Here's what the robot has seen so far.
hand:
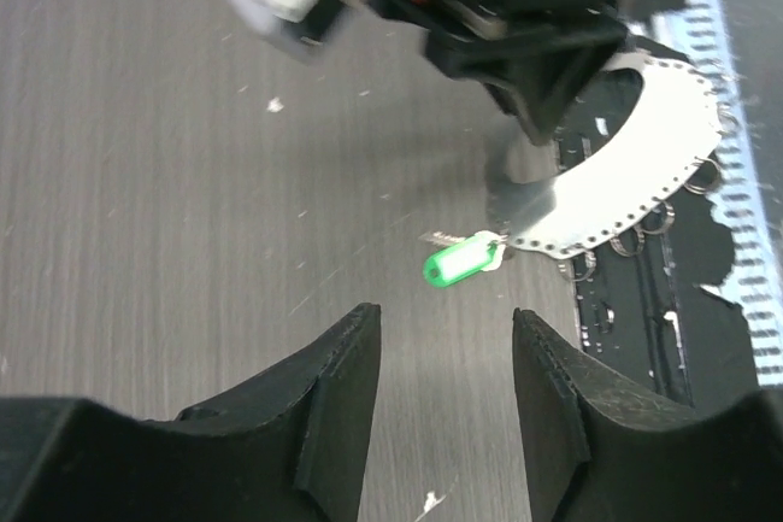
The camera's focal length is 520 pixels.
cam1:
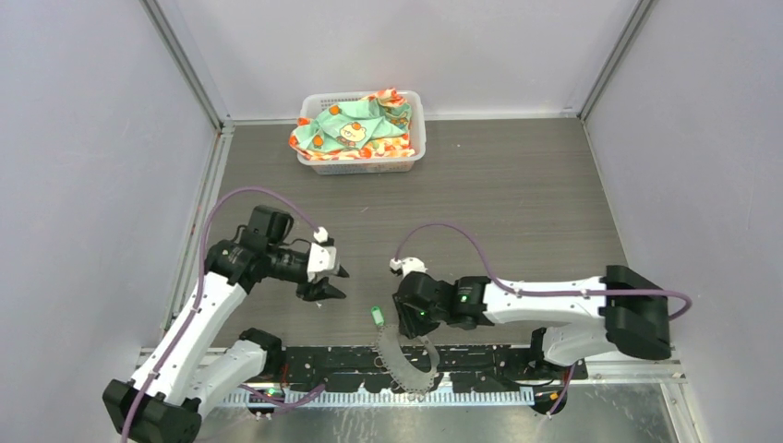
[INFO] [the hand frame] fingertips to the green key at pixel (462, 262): 18.4cm.
